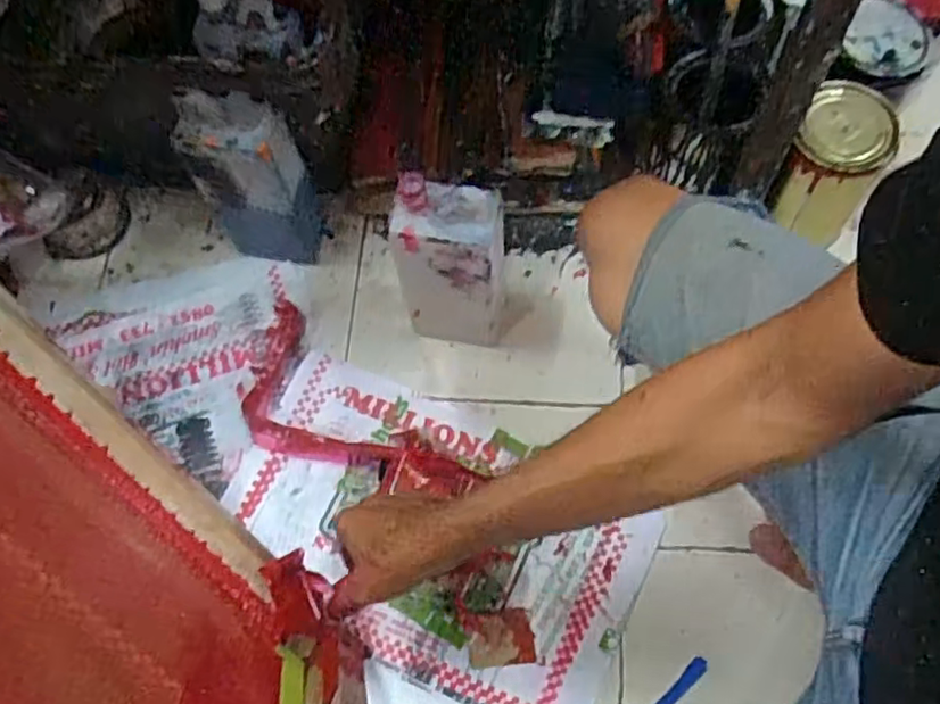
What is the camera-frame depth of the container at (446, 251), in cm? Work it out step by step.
Edge pixels: (446, 184), (446, 342)
Real size across the view ≈ 15.5 cm
Size in pixels = 342 - 184 = 158 px
Focal length ≈ 750 px
Distance from the camera = focal length × real size / size in pixels = 750 × 15.5 / 158 = 73.6 cm
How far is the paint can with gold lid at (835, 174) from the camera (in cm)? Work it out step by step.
Edge pixels: (873, 89), (802, 237)
Real size across the view ≈ 17.2 cm
Size in pixels = √((873 - 802)² + (237 - 89)²) = 164 px
Distance from the camera = focal length × real size / size in pixels = 750 × 17.2 / 164 = 78.7 cm
